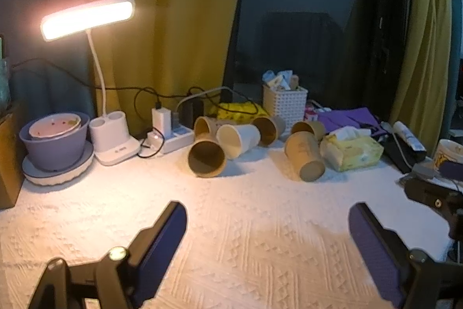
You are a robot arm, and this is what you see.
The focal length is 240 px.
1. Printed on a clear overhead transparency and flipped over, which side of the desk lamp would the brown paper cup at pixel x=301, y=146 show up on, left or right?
left
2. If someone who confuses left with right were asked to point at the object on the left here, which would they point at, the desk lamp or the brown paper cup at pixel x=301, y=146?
the brown paper cup
